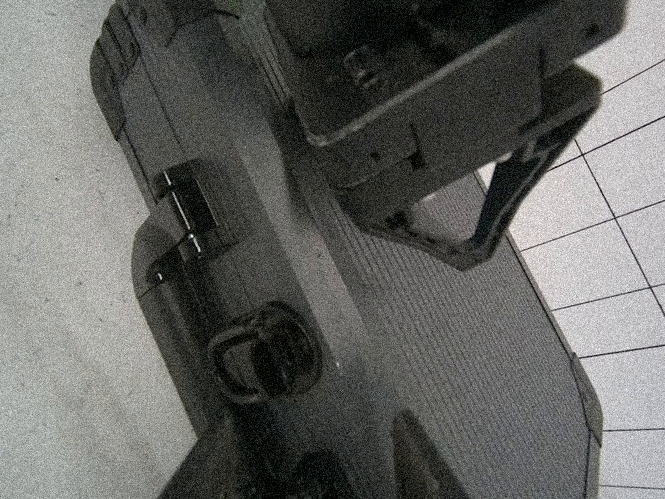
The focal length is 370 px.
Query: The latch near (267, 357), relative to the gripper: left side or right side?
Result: left
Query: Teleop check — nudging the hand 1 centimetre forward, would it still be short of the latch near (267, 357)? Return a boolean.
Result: true
